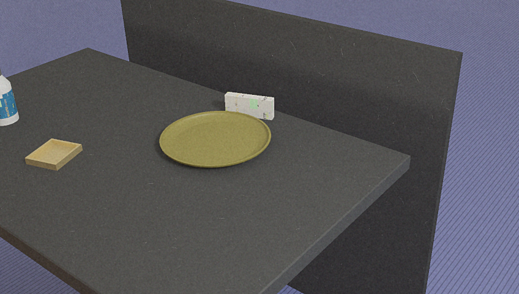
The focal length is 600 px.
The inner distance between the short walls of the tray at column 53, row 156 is 6.5 cm.
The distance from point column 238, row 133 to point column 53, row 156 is 33.5 cm.
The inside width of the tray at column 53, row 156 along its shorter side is 5.8 cm.
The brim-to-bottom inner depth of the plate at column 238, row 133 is 1.2 cm.
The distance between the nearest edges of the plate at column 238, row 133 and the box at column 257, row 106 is 1.2 cm.
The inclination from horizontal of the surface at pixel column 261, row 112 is 90 deg.
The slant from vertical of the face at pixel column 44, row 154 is 89 deg.
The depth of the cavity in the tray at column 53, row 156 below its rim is 0.8 cm.
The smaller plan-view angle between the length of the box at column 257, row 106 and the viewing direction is 70 deg.
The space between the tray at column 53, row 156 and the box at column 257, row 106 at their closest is 28.5 cm.
